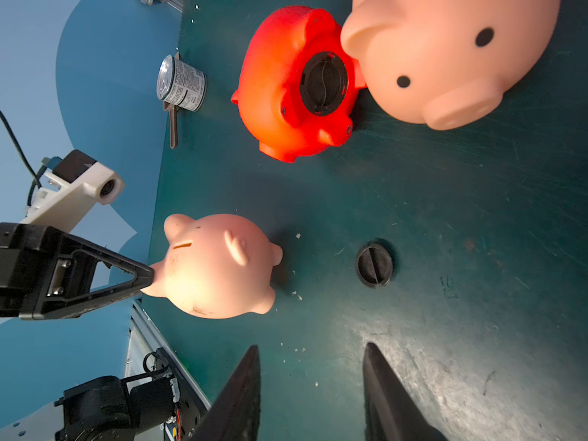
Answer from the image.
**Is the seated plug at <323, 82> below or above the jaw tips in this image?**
above

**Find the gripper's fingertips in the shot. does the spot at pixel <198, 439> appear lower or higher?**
lower

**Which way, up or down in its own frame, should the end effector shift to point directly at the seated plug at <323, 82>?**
up

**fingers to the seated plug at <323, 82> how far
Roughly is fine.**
roughly 8in

